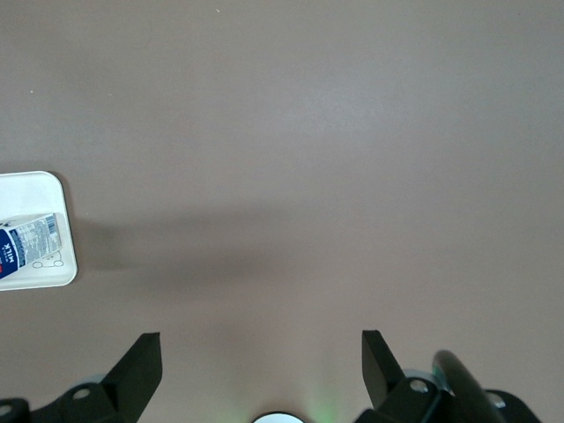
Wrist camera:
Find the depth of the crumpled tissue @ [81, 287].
I don't see a crumpled tissue.

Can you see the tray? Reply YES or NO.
YES

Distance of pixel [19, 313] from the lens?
26.6 inches

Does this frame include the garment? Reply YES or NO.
NO

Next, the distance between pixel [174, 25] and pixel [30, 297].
23.1 inches

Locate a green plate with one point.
There isn't a green plate in this view.

